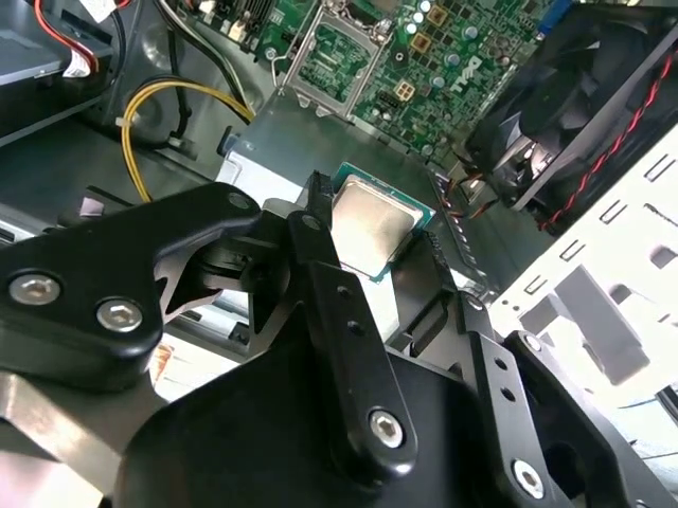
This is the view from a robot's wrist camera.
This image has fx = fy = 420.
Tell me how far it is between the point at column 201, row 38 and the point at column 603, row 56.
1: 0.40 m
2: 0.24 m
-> 2
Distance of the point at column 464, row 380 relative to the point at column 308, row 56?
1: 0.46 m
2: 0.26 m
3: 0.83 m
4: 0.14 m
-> 2
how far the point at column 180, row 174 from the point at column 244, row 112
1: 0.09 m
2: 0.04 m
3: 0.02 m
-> 1
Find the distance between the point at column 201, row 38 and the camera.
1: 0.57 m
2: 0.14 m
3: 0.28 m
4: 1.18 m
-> 3
